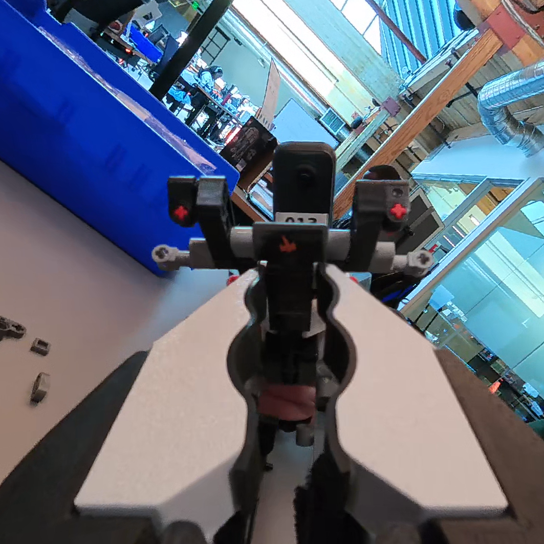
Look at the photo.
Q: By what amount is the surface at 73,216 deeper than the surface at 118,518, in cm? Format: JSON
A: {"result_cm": 31.4}
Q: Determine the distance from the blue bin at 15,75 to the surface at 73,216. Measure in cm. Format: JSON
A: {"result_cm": 10.7}
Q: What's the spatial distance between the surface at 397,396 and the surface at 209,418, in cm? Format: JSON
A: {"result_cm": 3.7}
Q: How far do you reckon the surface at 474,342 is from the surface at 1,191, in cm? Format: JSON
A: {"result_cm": 452.9}
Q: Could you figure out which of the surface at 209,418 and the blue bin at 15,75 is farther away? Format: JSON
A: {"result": "blue bin at 15,75"}
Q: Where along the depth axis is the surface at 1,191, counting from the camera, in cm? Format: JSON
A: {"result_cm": 32.4}
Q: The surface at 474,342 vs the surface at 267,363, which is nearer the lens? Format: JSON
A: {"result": "surface at 267,363"}
